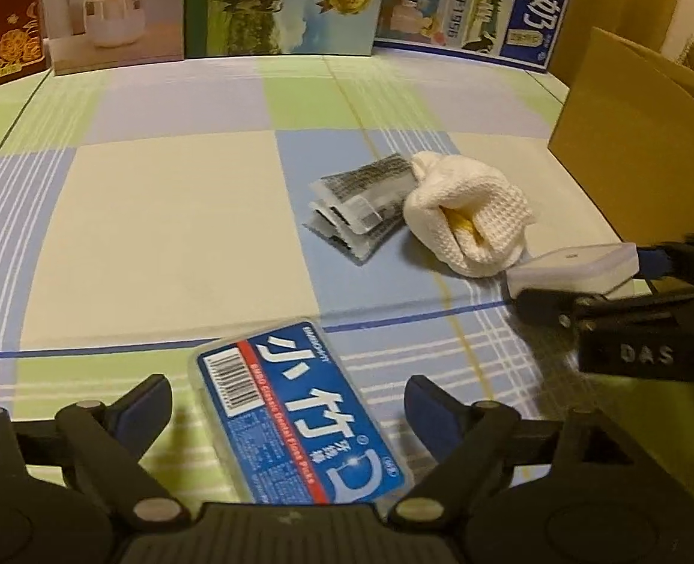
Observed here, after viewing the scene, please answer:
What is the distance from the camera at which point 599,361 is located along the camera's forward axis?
0.155m

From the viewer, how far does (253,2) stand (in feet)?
1.191

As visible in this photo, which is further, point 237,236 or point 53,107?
point 53,107

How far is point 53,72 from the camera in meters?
0.340

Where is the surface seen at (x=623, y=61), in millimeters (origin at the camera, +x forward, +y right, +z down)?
(271, 223, -167)

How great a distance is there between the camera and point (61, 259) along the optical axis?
0.205 m

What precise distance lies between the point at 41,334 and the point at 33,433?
12.3 cm

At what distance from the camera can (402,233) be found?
26.4 cm

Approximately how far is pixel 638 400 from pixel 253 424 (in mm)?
216

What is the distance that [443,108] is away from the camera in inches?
15.59

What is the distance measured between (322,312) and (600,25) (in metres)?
0.811

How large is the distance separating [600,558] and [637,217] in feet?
1.052

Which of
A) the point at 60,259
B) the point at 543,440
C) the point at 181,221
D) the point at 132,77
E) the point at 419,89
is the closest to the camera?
the point at 543,440

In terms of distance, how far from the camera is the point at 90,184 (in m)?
0.246

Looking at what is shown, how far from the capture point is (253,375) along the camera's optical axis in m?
0.156

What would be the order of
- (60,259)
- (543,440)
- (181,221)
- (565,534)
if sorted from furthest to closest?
(181,221), (60,259), (543,440), (565,534)

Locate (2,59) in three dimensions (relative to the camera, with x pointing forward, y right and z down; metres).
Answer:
(0.298, -0.326, -0.218)

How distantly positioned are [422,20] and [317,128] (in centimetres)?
26.6

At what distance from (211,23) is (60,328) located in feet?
1.079

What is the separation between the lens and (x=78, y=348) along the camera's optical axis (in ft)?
0.577

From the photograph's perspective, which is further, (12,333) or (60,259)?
(60,259)

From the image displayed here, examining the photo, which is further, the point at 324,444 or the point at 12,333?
the point at 12,333

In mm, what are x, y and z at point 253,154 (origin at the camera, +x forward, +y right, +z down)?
(293, -62, -87)
